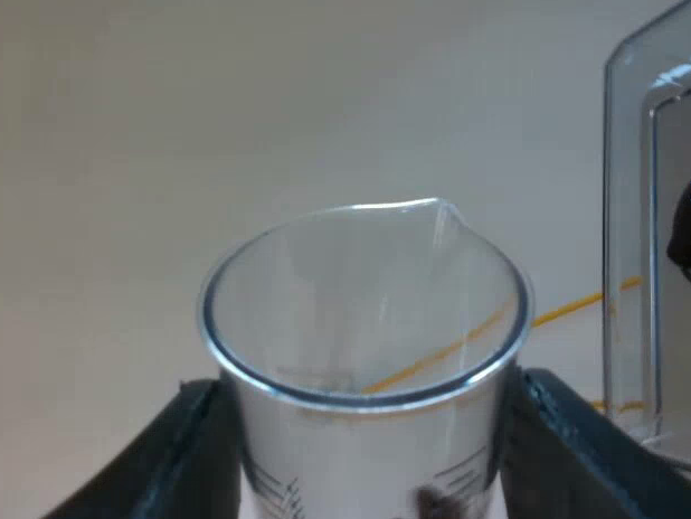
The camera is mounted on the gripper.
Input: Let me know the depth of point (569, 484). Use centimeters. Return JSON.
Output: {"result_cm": 8.8}
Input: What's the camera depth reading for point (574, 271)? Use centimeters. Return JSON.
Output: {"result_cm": 80.7}
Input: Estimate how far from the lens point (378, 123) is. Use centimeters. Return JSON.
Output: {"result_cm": 76.7}
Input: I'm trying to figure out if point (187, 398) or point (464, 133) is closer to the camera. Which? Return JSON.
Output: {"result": "point (187, 398)"}
